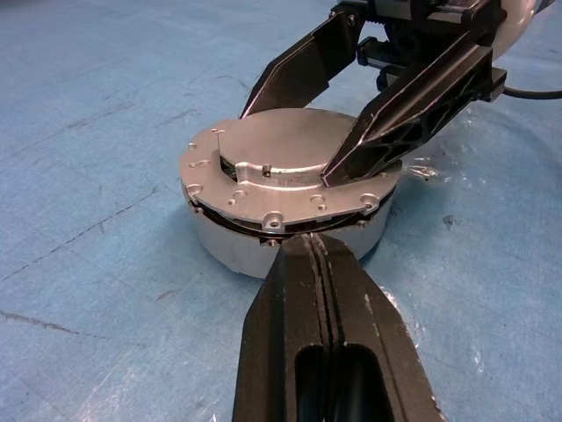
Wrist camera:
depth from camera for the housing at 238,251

roughly 12.8 centimeters

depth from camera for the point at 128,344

roughly 12.5 centimeters

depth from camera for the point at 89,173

roughly 18.2 centimeters

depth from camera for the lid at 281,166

roughly 12.5 centimeters

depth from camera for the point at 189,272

roughly 14.4 centimeters

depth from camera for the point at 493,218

roughly 17.7 centimeters

